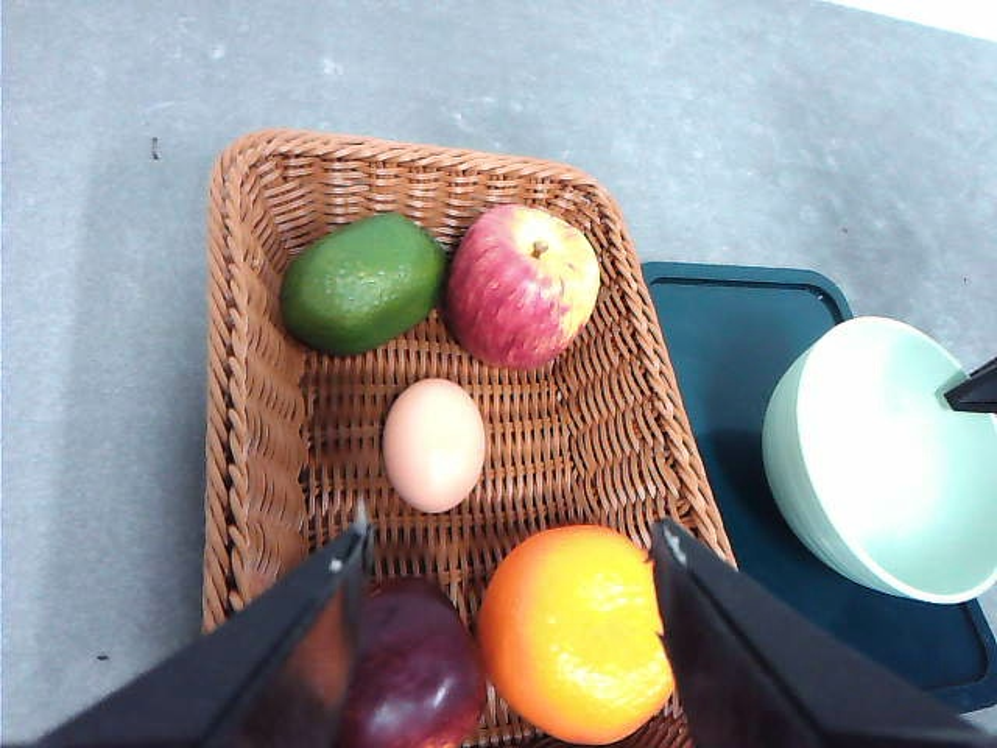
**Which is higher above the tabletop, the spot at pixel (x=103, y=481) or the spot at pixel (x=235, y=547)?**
The spot at pixel (x=235, y=547).

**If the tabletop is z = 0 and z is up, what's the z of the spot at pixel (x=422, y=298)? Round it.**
0.05 metres.

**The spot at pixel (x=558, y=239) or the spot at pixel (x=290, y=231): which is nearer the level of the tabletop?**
The spot at pixel (x=290, y=231).

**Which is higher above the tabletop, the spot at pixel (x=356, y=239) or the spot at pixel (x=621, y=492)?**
The spot at pixel (x=356, y=239).

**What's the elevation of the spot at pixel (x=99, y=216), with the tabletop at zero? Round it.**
0.00 metres.

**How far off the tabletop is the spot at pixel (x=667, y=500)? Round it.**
0.05 metres.

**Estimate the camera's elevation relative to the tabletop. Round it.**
0.31 metres.

